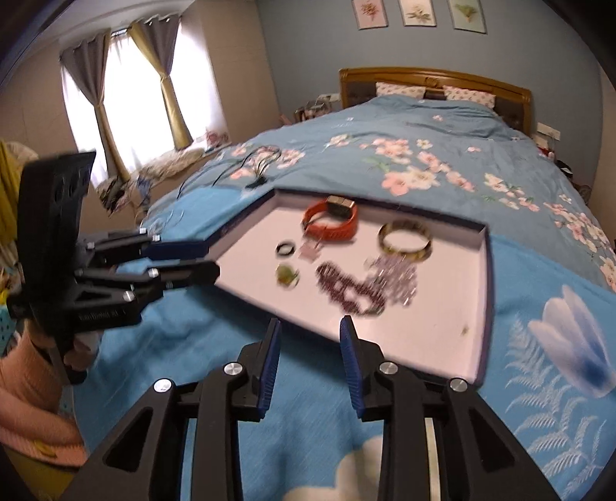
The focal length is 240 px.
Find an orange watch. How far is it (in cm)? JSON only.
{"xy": [341, 207], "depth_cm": 29.0}
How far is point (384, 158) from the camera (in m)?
0.54
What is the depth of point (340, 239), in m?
0.27
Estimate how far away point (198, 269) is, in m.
0.15
